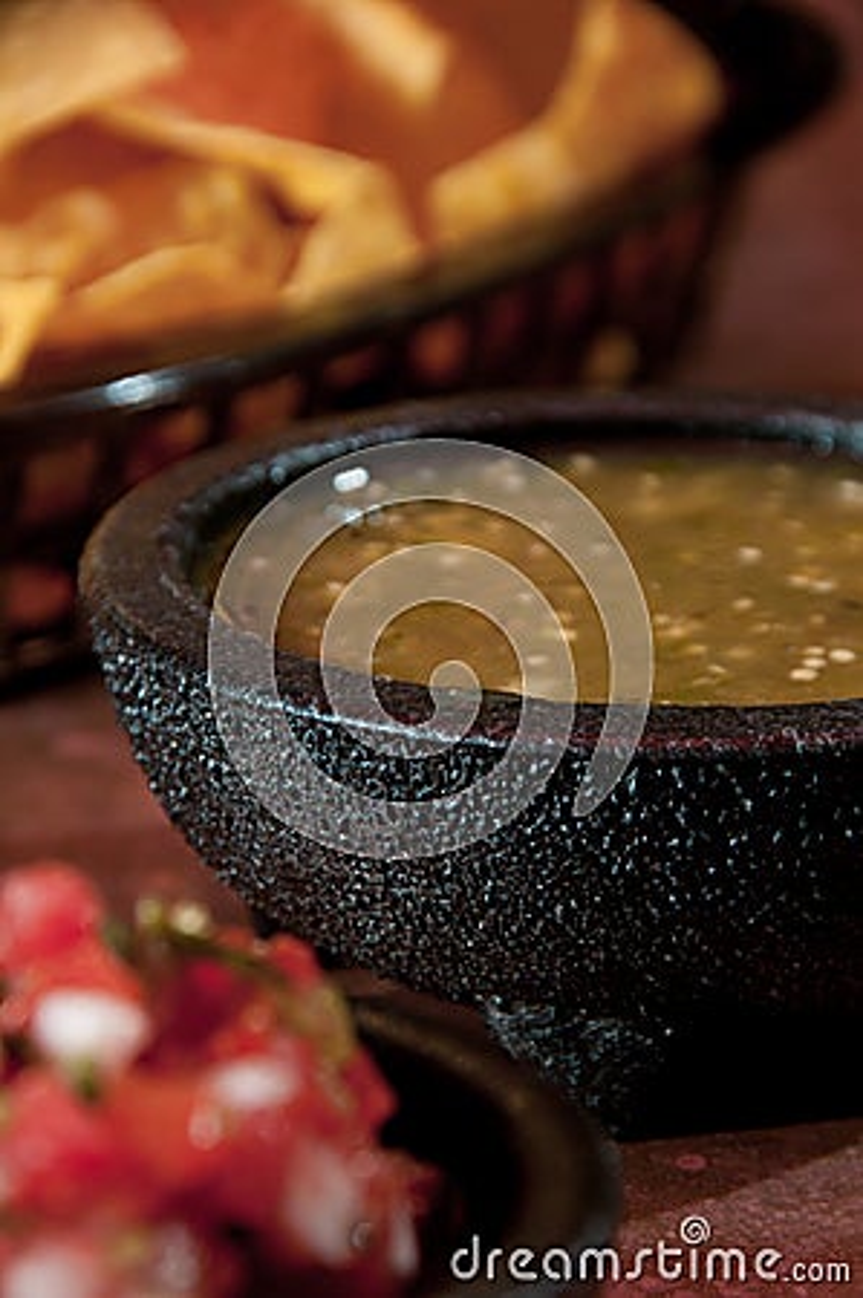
By my estimate, the diced tomato located at (165, 1129) is 421 mm from the camera.
By my estimate, the tortilla chip located at (307, 191) is 774 mm from the camera.
By my estimate, point (174, 188) is 758 mm from the camera.
By my estimate, point (163, 742) is 559 mm from the camera.
By my estimate, point (567, 561) is 598 mm from the camera.
